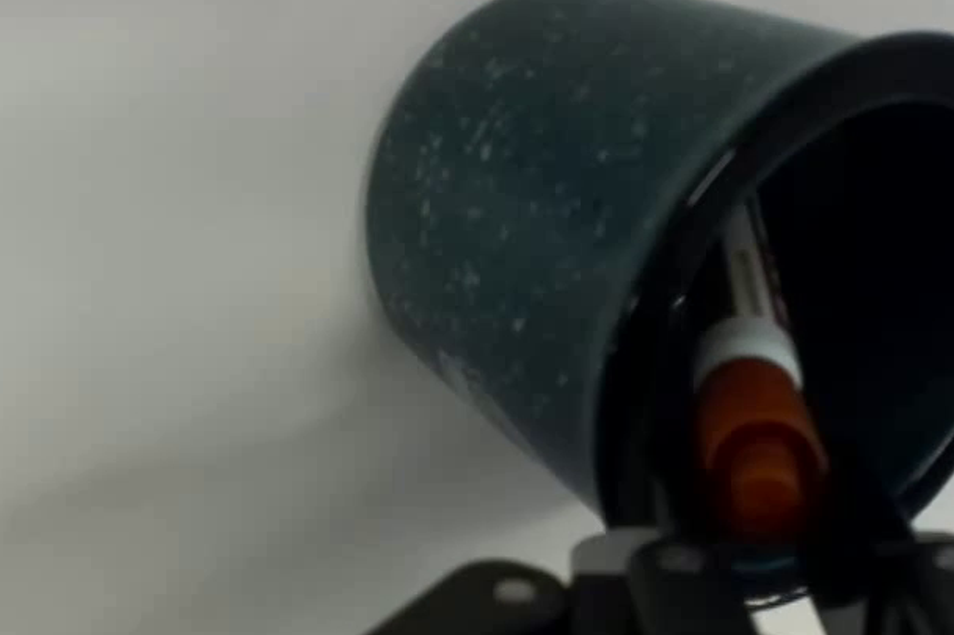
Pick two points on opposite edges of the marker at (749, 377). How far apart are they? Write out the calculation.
Real span ≈ 1.6 cm
Endpoints: (697, 392), (798, 364)
Span in pixels = √((798 − 697)² + (392 − 364)²) = 105 px
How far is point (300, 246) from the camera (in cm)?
22.6
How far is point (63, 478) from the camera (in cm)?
21.8
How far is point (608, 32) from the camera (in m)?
0.194
